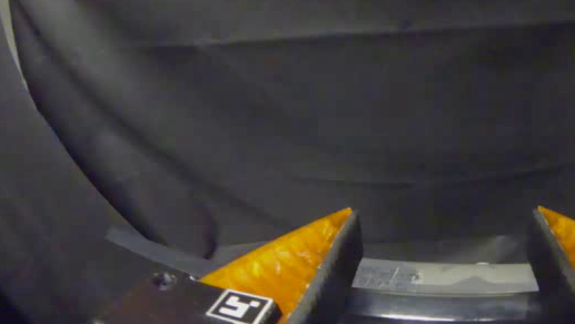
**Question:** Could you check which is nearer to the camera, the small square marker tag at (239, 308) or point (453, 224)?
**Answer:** The small square marker tag at (239, 308)

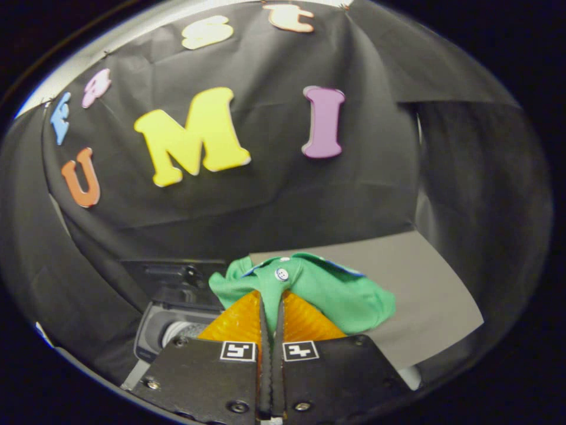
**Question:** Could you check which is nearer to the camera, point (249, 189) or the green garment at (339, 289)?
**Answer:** The green garment at (339, 289)

